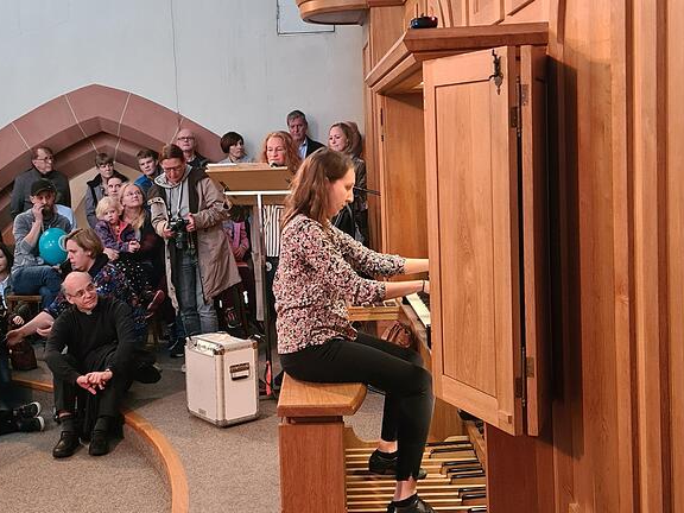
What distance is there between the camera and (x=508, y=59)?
8.53 feet

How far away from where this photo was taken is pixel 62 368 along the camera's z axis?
5.40m

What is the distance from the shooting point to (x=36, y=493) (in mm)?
4960

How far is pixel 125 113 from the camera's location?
26.2 ft

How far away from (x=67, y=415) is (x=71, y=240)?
1.13 metres

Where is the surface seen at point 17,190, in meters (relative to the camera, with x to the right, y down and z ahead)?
(-2.29, -0.46, 7.62)

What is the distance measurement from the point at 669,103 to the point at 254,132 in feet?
19.5

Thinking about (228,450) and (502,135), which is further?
(228,450)

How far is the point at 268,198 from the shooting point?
5.20 metres

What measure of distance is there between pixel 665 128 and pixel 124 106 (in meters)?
6.32

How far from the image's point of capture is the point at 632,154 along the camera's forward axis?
7.48 feet

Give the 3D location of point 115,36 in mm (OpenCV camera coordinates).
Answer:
(-1657, -1614, 7956)

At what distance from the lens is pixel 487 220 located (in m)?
2.74

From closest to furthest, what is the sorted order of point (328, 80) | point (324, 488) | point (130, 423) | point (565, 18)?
1. point (565, 18)
2. point (324, 488)
3. point (130, 423)
4. point (328, 80)

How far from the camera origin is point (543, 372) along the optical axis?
109 inches

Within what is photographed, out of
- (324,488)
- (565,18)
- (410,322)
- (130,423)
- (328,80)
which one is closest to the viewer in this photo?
(565,18)

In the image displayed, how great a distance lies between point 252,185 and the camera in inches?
200

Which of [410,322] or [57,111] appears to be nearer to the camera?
[410,322]

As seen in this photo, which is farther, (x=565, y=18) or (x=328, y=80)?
(x=328, y=80)

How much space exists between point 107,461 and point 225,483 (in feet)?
3.53

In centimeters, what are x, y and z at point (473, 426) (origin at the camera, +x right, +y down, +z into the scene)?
(52, 67, 431)

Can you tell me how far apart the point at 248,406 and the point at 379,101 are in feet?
5.27

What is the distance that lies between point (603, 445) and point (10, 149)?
6432mm
